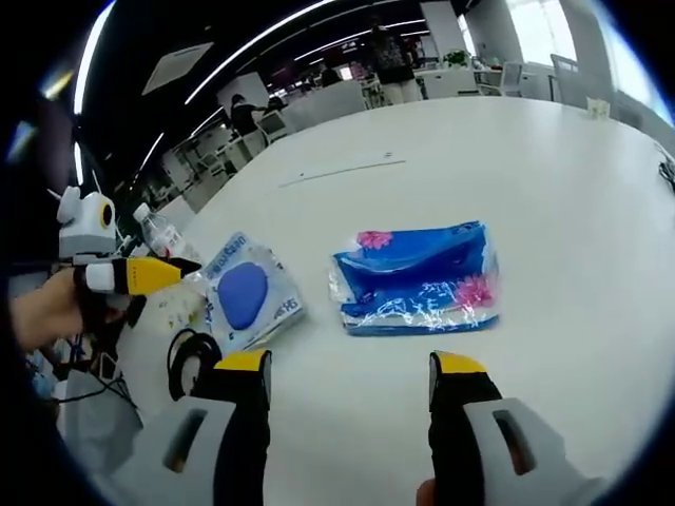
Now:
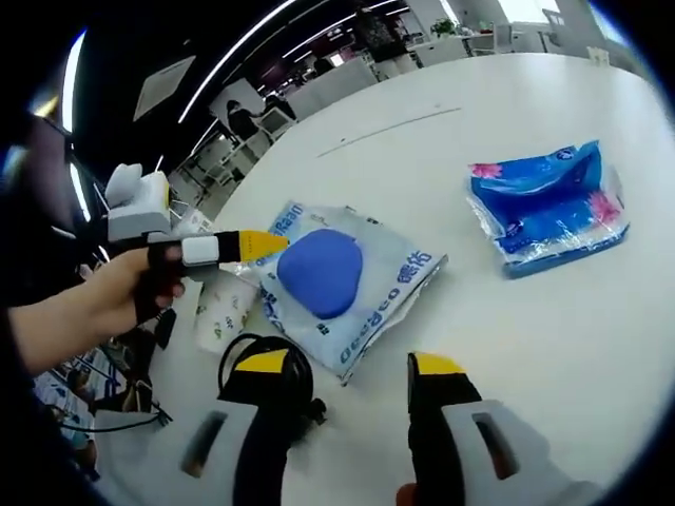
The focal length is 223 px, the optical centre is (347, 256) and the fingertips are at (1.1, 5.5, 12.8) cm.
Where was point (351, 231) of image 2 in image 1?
[267, 270]
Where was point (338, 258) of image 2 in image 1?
[252, 288]
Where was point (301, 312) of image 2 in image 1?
[223, 321]
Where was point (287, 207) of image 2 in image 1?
[235, 236]
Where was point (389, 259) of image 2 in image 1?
[278, 299]
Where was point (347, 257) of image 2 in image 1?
[257, 289]
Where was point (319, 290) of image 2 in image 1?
[235, 308]
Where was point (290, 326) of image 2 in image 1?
[215, 329]
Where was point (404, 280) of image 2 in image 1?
[275, 318]
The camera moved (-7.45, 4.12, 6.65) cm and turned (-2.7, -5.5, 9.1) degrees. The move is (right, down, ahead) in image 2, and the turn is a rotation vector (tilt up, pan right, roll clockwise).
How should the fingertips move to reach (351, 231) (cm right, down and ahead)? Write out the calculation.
In image 1: (267, 270)
Lens distortion: too large to triangulate
Depth ≈ 20.1 cm
Right of the camera = (x - centre x) × depth / focal length = (351 - 347) × 20.1 / 223 = 0.4 cm
Down from the camera = (y - centre y) × depth / focal length = (231 - 256) × 20.1 / 223 = -2.3 cm
Offset = (right, down, depth) - fingertips = (0.4, -2.3, 20.1) - (1.1, 5.5, 12.8) = (-0.7, -7.8, 7.3) cm
Between the fingers? no
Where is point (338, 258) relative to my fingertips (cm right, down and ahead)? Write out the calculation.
In image 1: (252, 288)
Lens distortion: too large to triangulate
Depth ≈ 19.1 cm
Right of the camera = (x - centre x) × depth / focal length = (338 - 347) × 19.1 / 223 = -0.8 cm
Down from the camera = (y - centre y) × depth / focal length = (258 - 256) × 19.1 / 223 = 0.2 cm
Offset = (right, down, depth) - fingertips = (-0.8, 0.2, 19.1) - (1.1, 5.5, 12.8) = (-1.9, -5.3, 6.3) cm
Between the fingers? no
